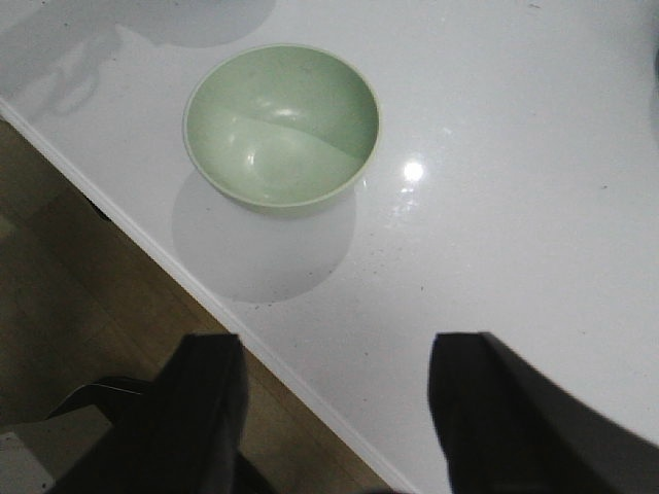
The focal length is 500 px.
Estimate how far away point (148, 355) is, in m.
1.012
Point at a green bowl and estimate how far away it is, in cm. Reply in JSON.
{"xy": [280, 126], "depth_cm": 40.3}
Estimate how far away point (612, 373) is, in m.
0.325
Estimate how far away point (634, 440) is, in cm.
7.2
